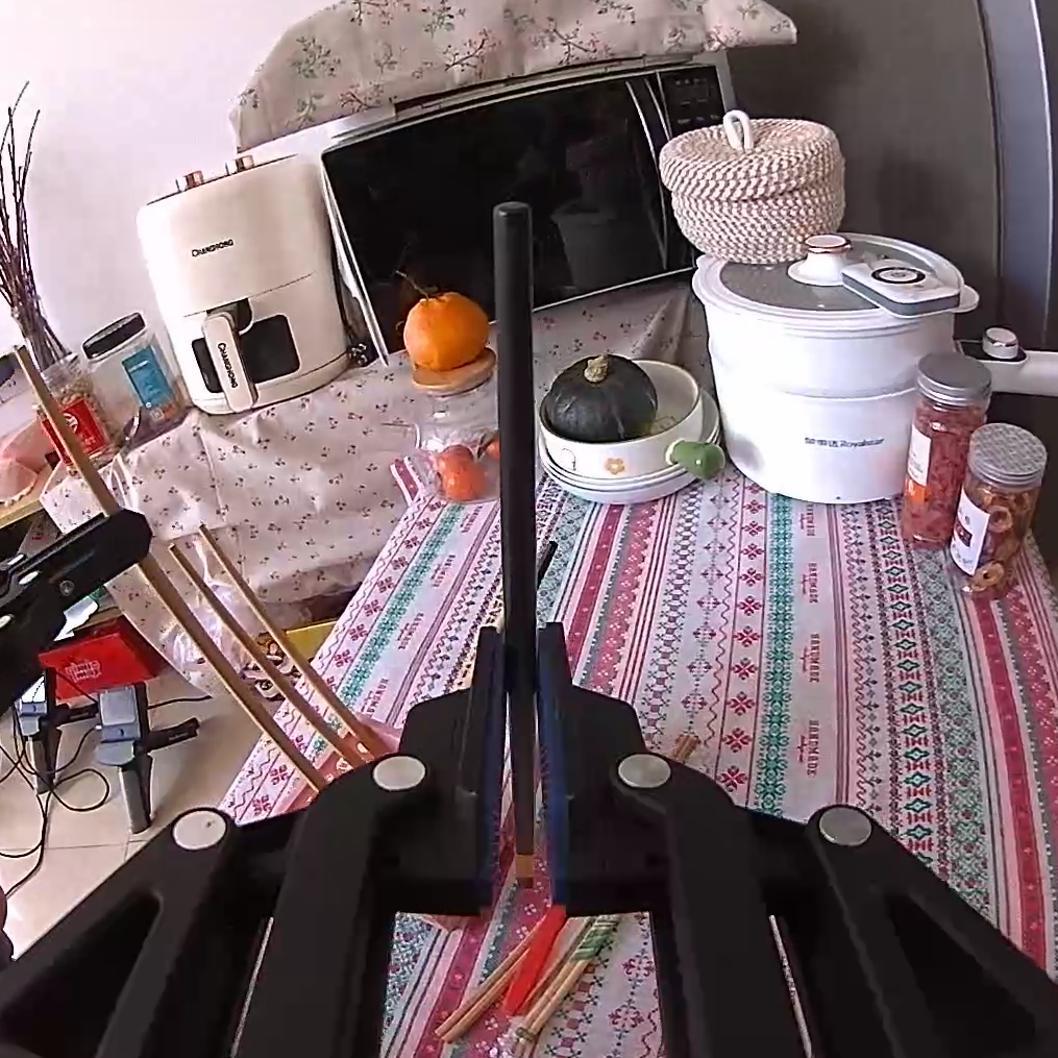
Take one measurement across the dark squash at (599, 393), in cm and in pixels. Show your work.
Real size ≈ 7.6 cm
Endpoints: (599, 355), (599, 442)
Size in the image = 442 - 355 = 87 px
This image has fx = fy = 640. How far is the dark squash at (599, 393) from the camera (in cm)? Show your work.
Depth = focal length * real size / size in the image = 640 * 7.6 / 87 = 55.9 cm
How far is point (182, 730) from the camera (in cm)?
80.1
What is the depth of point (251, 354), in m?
0.695
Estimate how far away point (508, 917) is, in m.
0.297
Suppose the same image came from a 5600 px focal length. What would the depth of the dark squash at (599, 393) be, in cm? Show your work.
Depth = focal length * real size / size in the image = 5600 * 7.6 / 87 = 489.2 cm
